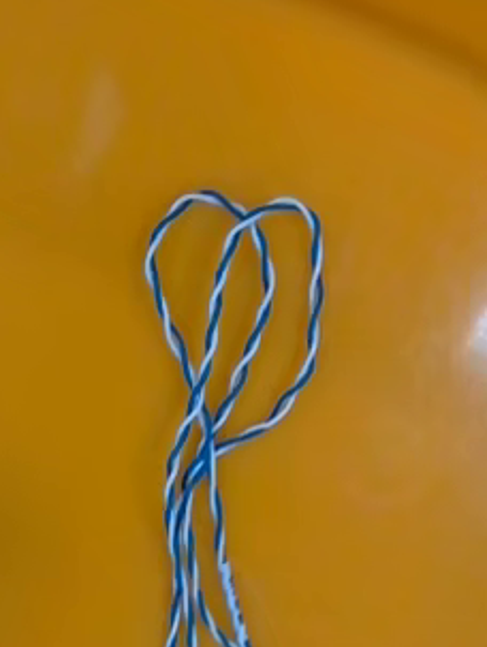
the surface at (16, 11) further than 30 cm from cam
nope
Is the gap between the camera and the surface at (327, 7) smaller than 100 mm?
nope
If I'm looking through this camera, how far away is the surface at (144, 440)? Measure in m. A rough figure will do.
0.19 m
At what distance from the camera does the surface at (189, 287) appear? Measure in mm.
185 mm
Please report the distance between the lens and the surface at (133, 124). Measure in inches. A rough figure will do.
7 in
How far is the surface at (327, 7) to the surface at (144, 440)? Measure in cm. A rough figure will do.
10 cm
